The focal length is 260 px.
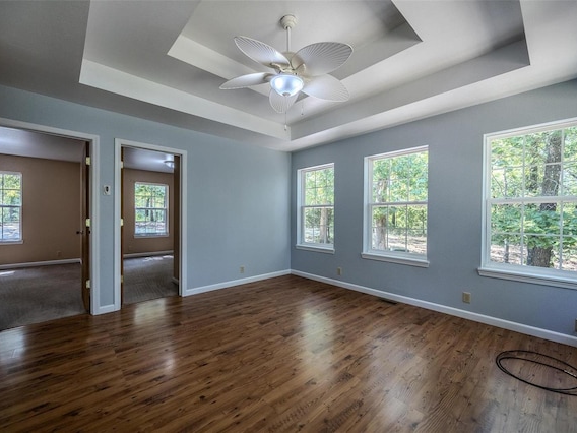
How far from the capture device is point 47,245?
238 inches

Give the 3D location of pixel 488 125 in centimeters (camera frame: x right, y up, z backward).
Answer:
(226, 103, -310)

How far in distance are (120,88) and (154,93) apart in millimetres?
365

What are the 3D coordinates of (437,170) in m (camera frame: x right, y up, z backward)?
(1.91, 0.60, -3.49)

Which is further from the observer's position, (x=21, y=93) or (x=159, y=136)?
(x=159, y=136)

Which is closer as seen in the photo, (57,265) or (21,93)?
(21,93)

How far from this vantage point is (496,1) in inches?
78.8

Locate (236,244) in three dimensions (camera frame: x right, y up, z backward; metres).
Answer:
(-0.94, -0.49, -4.55)

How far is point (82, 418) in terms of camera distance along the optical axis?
1522 millimetres

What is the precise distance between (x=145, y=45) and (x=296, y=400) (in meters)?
3.12

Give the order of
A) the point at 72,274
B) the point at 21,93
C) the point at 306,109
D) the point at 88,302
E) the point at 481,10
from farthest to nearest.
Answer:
1. the point at 72,274
2. the point at 306,109
3. the point at 88,302
4. the point at 21,93
5. the point at 481,10

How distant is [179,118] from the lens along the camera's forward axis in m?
3.41

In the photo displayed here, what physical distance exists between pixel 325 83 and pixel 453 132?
2.01 meters

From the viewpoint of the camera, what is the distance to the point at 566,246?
2769 millimetres

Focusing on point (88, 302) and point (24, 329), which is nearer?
point (24, 329)

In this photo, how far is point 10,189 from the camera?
5630 millimetres

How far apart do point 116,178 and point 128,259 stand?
4.44 m

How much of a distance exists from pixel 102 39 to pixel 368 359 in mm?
3626

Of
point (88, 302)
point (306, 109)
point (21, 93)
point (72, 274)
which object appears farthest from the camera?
point (72, 274)

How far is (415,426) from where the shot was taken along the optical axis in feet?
5.23

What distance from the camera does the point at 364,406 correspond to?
1.74 meters

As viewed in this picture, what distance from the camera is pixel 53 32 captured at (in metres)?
1.79

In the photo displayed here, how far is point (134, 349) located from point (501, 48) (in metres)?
4.35
